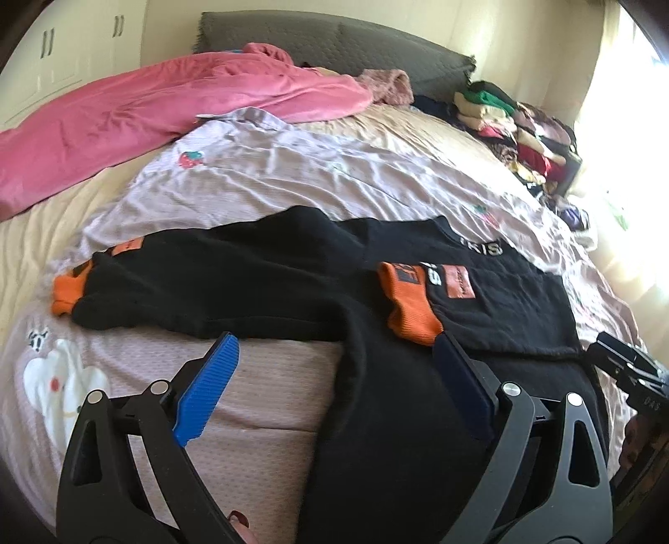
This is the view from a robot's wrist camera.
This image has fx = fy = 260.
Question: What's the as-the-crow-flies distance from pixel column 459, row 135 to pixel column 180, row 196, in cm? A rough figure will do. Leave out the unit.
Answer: 140

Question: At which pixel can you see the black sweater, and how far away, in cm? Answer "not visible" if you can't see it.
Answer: column 293, row 276, 23 cm

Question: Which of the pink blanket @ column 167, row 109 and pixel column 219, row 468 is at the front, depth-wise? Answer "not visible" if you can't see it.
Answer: pixel column 219, row 468

